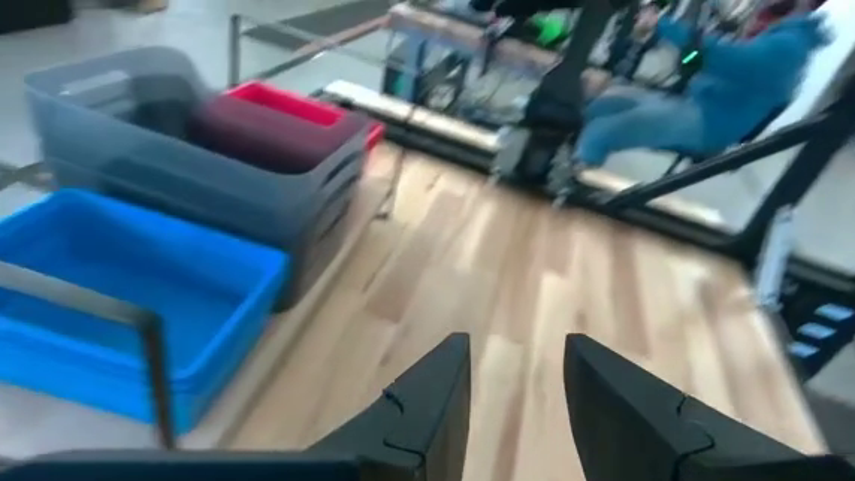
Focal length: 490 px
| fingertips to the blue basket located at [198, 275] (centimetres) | 29.9 |
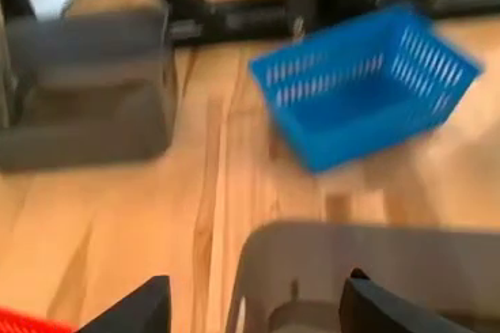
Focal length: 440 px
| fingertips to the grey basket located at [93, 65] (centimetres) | 41.1 |
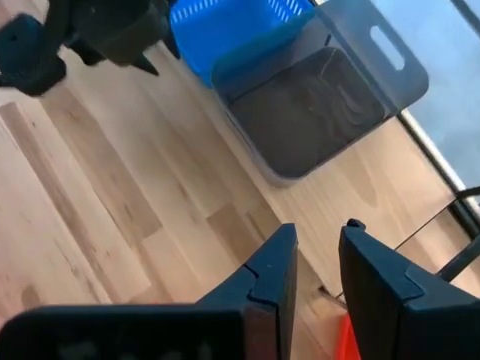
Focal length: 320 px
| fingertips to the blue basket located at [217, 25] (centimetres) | 39.0 |
